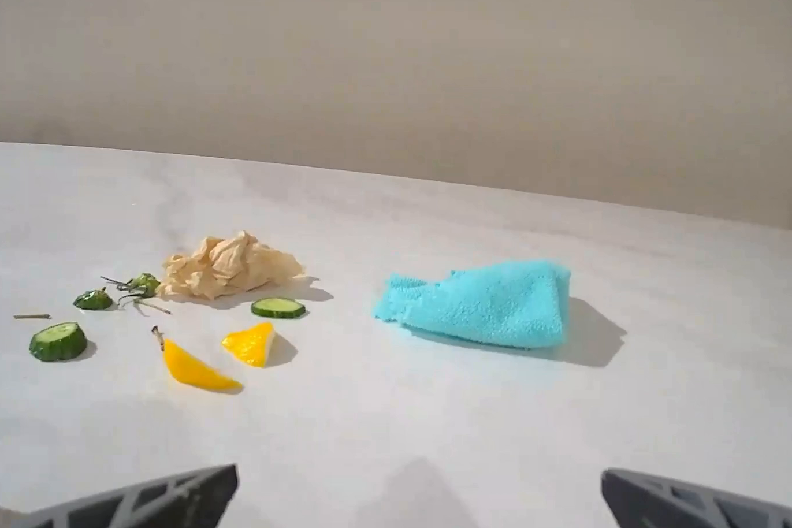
If x were measured rightward from the left edge, which of the yellow peel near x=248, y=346 and the image centre would have the higher x, the object or the centre? the centre
If a printed copy of the photo were rotated by 180 degrees once, where would the yellow peel be, left or right? right
